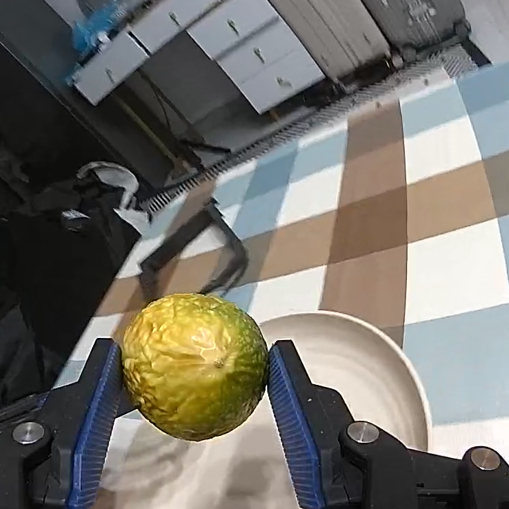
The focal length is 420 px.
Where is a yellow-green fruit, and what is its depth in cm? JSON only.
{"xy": [194, 352], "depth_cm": 10.5}
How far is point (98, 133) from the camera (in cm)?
204.3
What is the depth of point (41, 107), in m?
1.99
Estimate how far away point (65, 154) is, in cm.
218.2
